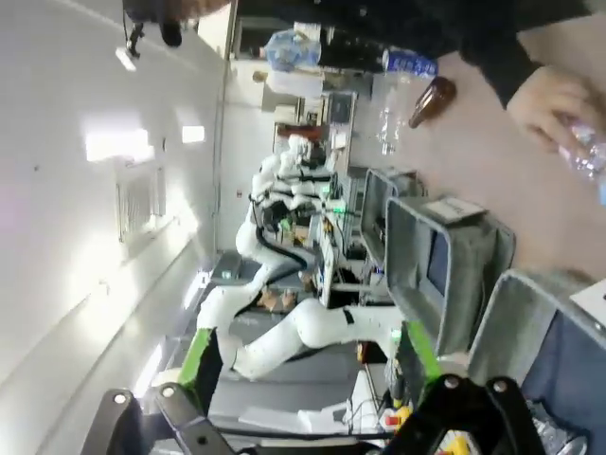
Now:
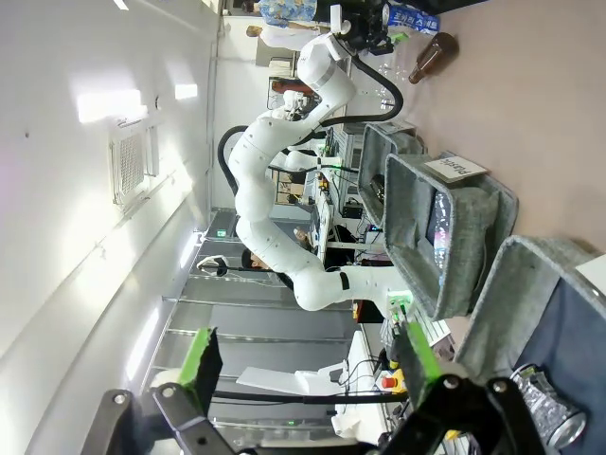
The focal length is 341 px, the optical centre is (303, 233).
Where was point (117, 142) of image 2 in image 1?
[124, 182]
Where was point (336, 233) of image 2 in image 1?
[341, 275]
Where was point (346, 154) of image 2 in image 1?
[349, 197]
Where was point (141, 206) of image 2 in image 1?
[147, 245]
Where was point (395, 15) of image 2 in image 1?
[394, 61]
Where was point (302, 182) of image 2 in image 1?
[307, 225]
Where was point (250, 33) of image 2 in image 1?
[256, 78]
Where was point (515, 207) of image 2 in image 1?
[512, 244]
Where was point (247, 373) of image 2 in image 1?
[249, 413]
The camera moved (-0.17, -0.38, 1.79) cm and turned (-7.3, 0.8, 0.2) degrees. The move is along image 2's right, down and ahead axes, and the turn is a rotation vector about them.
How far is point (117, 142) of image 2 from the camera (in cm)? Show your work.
Same point in image 1: (124, 182)
Lens distortion: too large to triangulate
Depth by eye ≈ 259.6 cm
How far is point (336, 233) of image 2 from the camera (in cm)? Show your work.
Same point in image 1: (341, 275)
Lens distortion: small
Without the rotation = (341, 275) rotated by (7.3, -0.8, -0.2) degrees = (336, 231)
Disparity in y = 231 - 233 = -2 px, too small to triangulate
Depth by eye ≈ 304.5 cm
